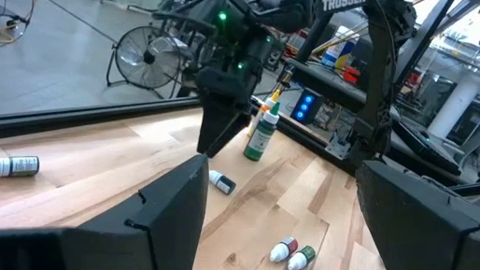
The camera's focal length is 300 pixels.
Query: How far does the hand need to go straight ahead to be even with the small bottle located at (9, 166)? Round it.
Result: 17 cm
